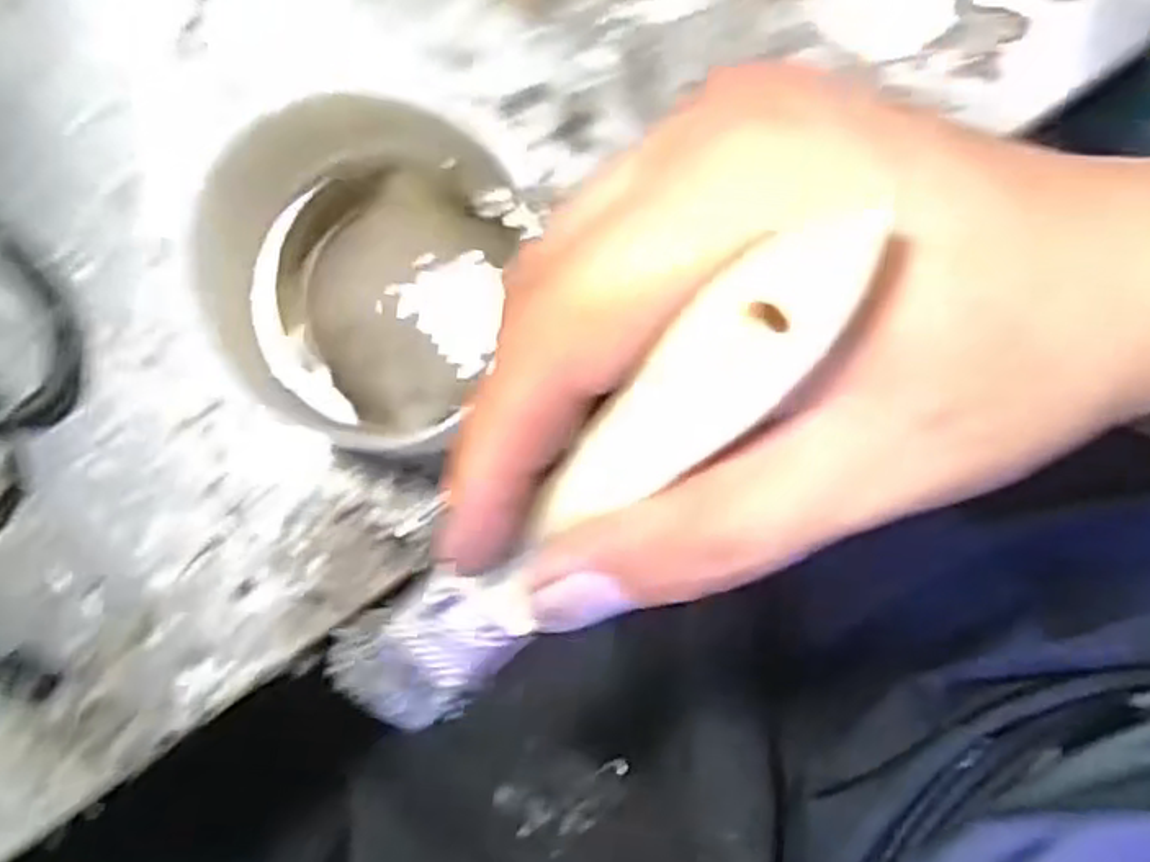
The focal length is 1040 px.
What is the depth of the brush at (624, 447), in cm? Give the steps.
Opposite edges: (366, 715), (878, 218)
Real span across the line of sight: about 12.5 cm
Span in the image = sqrt((878 - 366)^2 + (715 - 218)^2) = 714 px
Depth = focal length * real span / span in the image = 1040 * 12.5 / 714 = 18.2 cm
